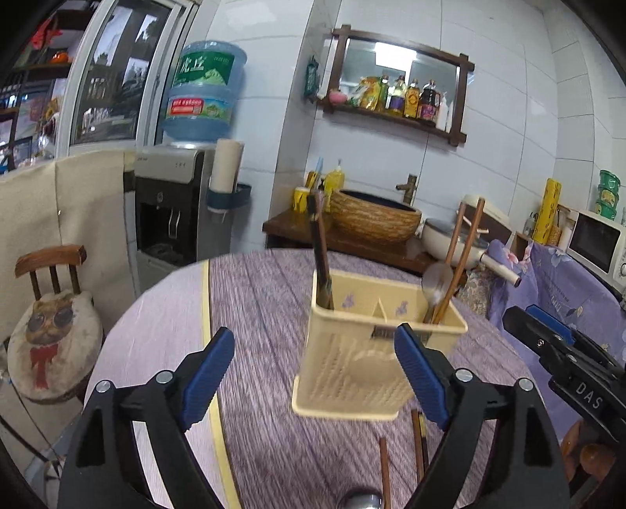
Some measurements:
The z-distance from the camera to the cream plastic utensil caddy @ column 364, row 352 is 183 millimeters.
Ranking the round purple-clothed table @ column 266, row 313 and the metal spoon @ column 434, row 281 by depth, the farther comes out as the round purple-clothed table.
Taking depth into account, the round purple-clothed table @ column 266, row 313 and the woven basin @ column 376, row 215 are 553 millimeters apart.
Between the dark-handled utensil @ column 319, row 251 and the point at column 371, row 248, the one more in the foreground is the dark-handled utensil @ column 319, row 251.
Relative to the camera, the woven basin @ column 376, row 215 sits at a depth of 790 millimeters.
